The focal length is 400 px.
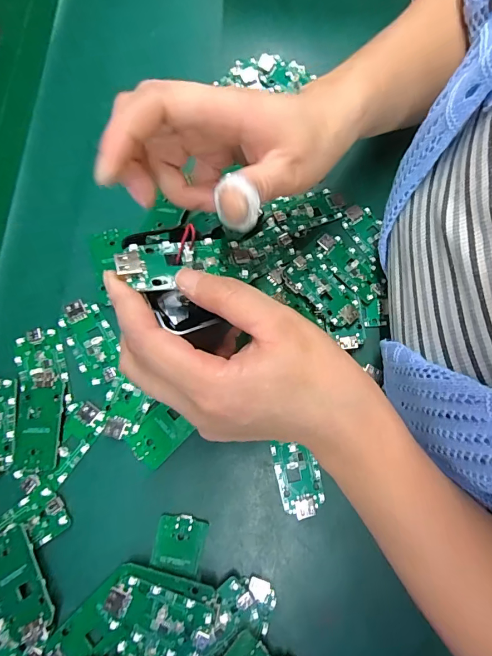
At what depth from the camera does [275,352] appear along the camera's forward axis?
167 mm

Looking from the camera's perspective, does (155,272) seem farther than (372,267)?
No

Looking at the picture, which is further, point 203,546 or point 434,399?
point 203,546

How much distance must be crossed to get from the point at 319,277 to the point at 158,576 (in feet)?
0.74

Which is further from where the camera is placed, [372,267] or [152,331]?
[372,267]

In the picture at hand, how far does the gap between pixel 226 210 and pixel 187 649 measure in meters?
0.25

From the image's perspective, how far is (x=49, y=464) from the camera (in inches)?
11.09

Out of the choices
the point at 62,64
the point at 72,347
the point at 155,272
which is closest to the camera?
the point at 155,272

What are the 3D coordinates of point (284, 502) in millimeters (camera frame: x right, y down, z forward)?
(29, 118, 269)

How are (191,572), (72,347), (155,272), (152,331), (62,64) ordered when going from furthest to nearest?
1. (62,64)
2. (72,347)
3. (191,572)
4. (155,272)
5. (152,331)

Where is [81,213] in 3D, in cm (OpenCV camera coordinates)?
(-14.3, -10.4, 38.1)

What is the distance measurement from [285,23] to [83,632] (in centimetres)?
54.3

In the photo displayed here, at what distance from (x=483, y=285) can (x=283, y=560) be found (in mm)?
211

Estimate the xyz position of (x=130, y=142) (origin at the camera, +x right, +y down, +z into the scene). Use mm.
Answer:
(-48, -82, 182)

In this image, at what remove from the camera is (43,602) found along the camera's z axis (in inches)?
9.91

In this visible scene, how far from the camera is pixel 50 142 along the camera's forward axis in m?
0.39

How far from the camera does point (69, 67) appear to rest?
392 mm

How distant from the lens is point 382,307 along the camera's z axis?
11.91 inches

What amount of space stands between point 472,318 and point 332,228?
0.16m

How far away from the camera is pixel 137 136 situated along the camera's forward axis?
18.2cm

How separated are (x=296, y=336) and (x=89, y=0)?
0.43 m

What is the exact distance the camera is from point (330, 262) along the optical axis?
12.10 inches

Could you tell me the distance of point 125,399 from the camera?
0.951ft
